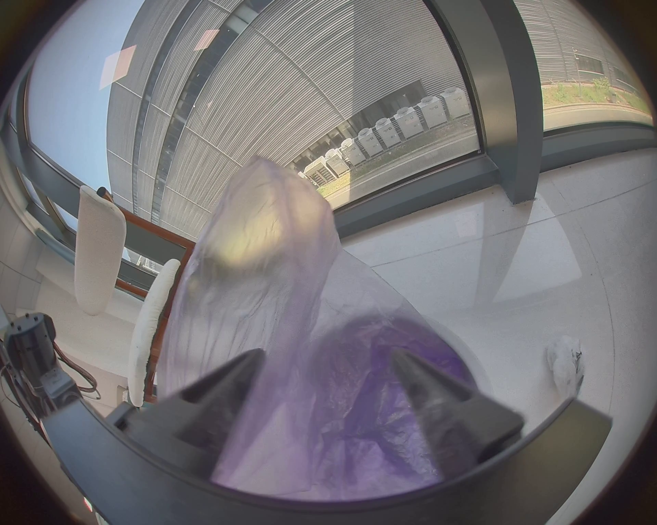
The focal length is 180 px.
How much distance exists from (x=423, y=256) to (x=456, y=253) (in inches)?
3.06

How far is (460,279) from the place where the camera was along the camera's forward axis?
12.53 inches

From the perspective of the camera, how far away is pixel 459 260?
1.089ft

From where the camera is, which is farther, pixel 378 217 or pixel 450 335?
pixel 378 217

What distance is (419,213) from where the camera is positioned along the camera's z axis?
441mm

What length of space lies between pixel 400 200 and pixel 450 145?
206 mm

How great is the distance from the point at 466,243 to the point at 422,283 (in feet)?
0.447

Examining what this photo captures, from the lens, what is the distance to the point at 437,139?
0.360 meters

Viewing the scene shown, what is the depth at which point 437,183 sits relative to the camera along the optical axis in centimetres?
38.1

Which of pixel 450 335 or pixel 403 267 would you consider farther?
pixel 403 267

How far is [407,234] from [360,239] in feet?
0.489

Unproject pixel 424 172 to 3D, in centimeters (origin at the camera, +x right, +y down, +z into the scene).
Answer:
(26.7, -25.1, 42.2)

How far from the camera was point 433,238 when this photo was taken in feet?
1.285

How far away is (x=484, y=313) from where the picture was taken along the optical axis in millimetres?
262

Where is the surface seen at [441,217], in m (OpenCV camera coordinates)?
(0.288, -0.115, 0.393)

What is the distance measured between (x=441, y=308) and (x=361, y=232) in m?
0.329

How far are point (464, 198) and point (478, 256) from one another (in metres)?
0.164

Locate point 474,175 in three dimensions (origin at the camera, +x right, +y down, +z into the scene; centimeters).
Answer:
(34.5, -20.6, 31.7)

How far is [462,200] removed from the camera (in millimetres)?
368

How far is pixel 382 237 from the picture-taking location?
0.497m
